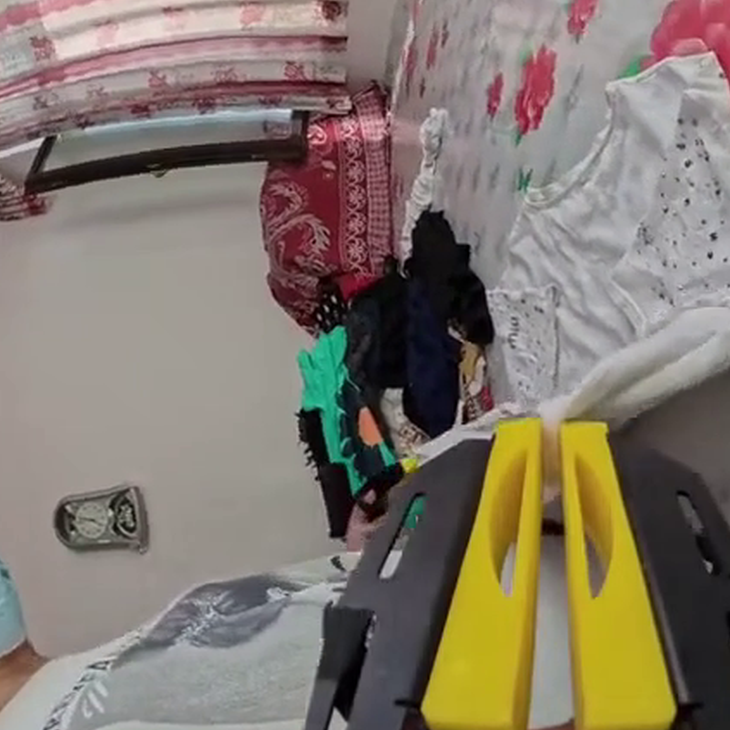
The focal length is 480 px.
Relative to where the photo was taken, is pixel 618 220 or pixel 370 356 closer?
pixel 618 220

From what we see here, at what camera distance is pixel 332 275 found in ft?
8.125

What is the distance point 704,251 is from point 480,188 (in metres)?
0.725

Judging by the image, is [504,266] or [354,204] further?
[354,204]

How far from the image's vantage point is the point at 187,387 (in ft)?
9.562

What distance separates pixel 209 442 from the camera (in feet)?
9.359

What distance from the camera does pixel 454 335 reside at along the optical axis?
3.774 ft

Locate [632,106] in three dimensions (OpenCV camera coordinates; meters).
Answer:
(0.247, -0.276, 0.408)

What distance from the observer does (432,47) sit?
1532mm

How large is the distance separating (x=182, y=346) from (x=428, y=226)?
2087 mm

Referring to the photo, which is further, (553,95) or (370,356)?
(370,356)

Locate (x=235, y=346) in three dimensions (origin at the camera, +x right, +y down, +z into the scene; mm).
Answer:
(-783, -122, 2975)

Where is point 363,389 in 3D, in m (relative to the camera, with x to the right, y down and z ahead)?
(-0.007, 0.071, 1.476)

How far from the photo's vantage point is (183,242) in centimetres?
306.2

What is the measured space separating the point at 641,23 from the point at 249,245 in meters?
2.877

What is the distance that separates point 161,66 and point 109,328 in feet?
4.985

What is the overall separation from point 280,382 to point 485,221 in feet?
7.086

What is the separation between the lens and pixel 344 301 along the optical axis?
2488 millimetres

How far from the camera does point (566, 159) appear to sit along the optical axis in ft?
1.978

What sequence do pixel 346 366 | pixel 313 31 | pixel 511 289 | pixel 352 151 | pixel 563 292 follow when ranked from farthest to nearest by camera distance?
1. pixel 352 151
2. pixel 313 31
3. pixel 346 366
4. pixel 511 289
5. pixel 563 292

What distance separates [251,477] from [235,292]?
3.598ft

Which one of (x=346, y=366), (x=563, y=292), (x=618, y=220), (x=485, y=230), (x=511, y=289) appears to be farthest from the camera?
(x=346, y=366)

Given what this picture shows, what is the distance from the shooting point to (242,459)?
2.837 m
